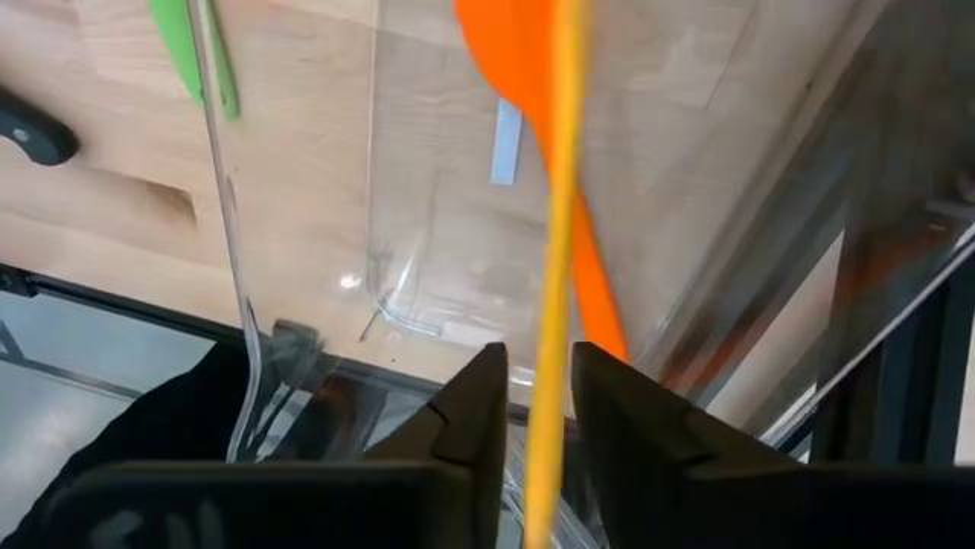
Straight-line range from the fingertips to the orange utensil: 11.5 centimeters.
